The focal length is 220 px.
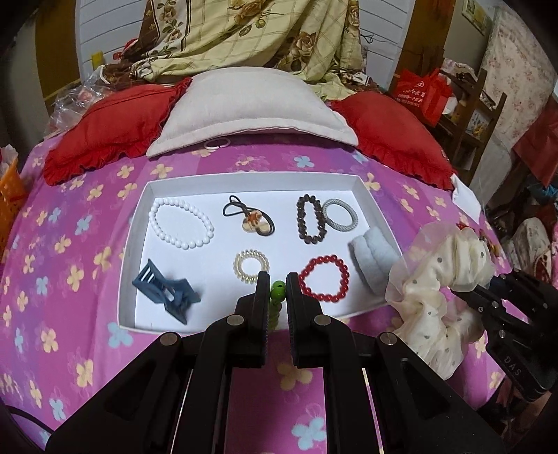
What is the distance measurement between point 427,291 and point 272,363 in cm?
16.1

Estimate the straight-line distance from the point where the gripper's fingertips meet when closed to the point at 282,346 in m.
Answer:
0.114

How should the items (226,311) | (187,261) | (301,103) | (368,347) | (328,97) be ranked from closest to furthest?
1. (368,347)
2. (226,311)
3. (187,261)
4. (301,103)
5. (328,97)

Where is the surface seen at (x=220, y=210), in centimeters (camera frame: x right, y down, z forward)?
(-7.9, -2.5, 29.7)

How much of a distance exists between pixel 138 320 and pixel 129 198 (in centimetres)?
19.9

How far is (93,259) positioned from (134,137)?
0.269 metres

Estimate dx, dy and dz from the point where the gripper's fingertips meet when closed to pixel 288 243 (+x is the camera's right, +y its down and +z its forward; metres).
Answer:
(0.016, -0.015, 0.147)

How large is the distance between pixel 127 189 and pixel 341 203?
0.364m

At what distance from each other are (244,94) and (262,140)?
0.349 ft

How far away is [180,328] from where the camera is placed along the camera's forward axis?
0.197 meters

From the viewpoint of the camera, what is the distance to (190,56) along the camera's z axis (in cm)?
59.0

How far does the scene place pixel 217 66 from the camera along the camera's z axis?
0.583m

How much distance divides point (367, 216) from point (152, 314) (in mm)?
329

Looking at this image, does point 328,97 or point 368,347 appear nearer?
point 368,347

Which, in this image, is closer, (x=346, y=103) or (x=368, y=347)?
(x=368, y=347)

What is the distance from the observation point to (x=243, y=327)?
2.98 inches

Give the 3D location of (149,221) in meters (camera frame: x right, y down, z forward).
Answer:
(-0.182, -0.010, 0.271)

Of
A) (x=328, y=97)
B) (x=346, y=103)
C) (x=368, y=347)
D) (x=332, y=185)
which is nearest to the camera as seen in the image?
(x=368, y=347)

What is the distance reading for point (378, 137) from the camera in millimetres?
441

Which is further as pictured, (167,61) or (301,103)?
(167,61)

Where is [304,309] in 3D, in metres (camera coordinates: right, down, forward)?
(0.012, 0.035, 0.087)

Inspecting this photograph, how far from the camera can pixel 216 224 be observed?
28.2cm

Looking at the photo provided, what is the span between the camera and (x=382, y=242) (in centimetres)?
24.3

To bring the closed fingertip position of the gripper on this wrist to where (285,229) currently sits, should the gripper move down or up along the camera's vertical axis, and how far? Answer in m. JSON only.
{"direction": "up", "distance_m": 0.034}

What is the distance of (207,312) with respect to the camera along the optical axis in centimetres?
21.3

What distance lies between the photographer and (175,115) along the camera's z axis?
345mm

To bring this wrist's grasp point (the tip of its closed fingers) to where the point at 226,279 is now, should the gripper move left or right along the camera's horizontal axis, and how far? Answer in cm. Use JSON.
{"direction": "left", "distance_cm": 5.7}
